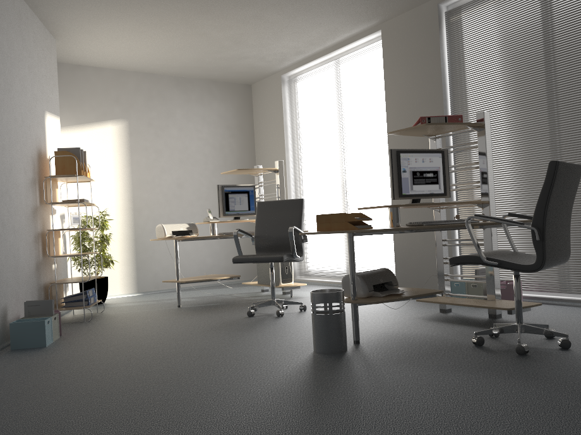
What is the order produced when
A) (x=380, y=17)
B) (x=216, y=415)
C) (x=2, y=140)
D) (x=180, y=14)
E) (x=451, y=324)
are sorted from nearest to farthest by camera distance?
1. (x=216, y=415)
2. (x=451, y=324)
3. (x=2, y=140)
4. (x=180, y=14)
5. (x=380, y=17)

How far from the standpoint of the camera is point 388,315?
4.62m

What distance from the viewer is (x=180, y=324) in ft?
15.5

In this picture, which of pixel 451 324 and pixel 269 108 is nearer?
pixel 451 324

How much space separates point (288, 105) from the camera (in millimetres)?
7960

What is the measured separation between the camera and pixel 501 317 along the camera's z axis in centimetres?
423

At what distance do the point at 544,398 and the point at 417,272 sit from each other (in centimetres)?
365

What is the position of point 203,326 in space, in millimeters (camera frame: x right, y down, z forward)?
(-721, 898, 4604)

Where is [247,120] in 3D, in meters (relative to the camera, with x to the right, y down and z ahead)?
(-0.66, -1.47, 8.49)

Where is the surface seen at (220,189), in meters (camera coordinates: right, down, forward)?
(-0.80, -0.32, 6.38)

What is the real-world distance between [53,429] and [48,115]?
167 inches

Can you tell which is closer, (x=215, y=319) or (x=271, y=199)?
(x=215, y=319)

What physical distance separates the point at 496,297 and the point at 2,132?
4016mm

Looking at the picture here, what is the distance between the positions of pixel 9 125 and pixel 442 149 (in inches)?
139

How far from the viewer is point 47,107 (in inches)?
224

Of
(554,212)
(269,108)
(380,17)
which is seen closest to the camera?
(554,212)

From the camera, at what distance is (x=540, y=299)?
4.82 metres

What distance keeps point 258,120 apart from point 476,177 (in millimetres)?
3949

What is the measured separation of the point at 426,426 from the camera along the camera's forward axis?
2.08m

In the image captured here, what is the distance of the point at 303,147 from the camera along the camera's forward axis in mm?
7847

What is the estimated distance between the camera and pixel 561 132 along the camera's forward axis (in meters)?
4.69

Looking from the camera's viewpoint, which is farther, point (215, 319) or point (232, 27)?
point (232, 27)

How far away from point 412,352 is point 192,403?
138 cm
